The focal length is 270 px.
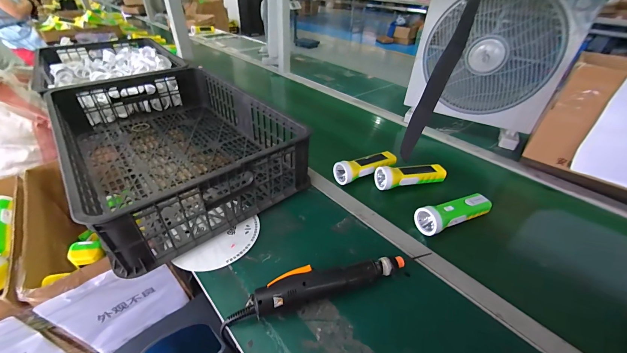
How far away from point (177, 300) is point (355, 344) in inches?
17.94

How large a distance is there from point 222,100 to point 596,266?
1.031 metres

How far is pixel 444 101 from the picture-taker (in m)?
0.875

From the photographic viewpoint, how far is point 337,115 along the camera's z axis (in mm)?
1470

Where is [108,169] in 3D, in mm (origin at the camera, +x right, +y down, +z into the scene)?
(-498, -18, 652)

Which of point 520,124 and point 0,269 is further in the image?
point 520,124

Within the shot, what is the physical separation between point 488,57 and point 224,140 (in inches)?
30.04

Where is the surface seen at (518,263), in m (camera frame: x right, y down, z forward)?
(0.588, 0.250, 0.771)

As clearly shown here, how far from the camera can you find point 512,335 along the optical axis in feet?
1.242

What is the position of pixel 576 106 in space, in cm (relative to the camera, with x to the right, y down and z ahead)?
(59.2, -15.7, 60.4)

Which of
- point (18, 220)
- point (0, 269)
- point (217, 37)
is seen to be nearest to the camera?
point (0, 269)

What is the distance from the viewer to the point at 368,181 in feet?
2.218

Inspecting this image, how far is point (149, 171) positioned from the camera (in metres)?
0.652

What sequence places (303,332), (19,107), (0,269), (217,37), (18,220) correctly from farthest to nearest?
(217,37), (19,107), (18,220), (0,269), (303,332)

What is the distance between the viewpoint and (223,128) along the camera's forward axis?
0.837 meters

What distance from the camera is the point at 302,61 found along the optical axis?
4.928ft

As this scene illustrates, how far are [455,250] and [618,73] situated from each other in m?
0.611

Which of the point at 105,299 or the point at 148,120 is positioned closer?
the point at 105,299

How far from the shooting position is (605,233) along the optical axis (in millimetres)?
610

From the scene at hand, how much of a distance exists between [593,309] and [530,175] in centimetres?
33.4

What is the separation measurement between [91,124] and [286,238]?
74.2cm

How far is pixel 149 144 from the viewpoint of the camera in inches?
29.54

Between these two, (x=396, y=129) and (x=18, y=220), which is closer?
(x=18, y=220)
